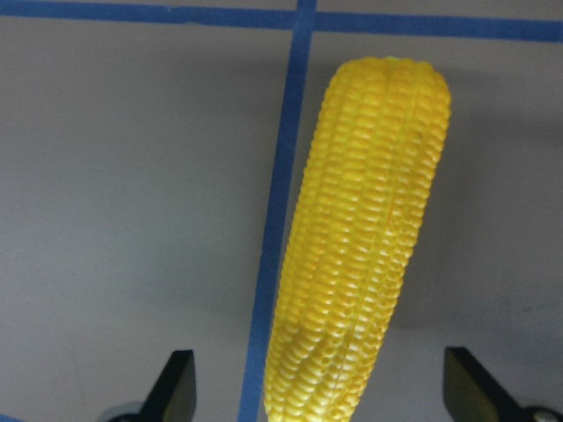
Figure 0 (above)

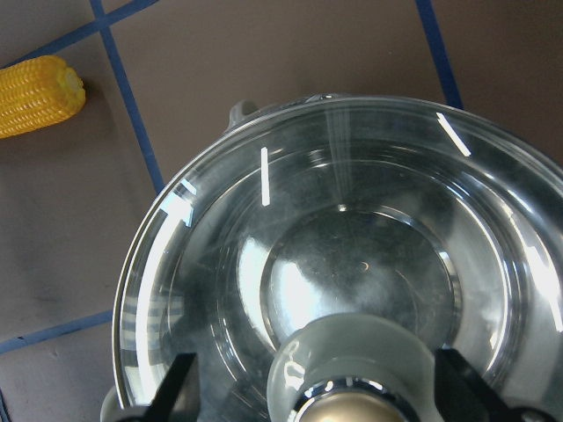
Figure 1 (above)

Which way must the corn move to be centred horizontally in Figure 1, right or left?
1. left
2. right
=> 2. right
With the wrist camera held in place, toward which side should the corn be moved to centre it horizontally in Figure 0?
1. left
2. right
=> 1. left
